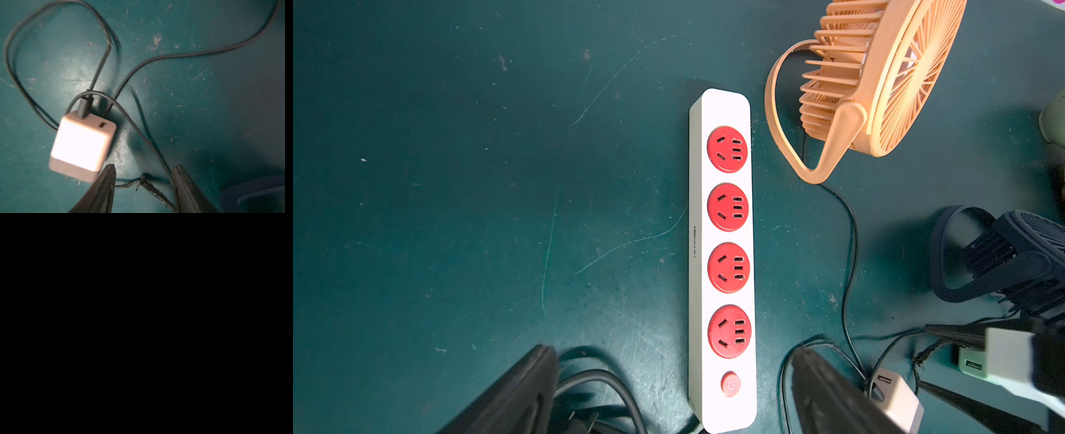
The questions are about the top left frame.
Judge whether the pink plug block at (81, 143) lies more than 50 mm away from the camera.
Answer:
Yes
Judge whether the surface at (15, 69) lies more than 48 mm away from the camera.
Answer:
Yes
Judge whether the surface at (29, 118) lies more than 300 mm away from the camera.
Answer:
No
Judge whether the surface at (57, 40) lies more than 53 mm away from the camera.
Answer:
Yes
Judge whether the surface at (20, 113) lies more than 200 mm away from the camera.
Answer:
No
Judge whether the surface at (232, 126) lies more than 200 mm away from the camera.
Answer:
No
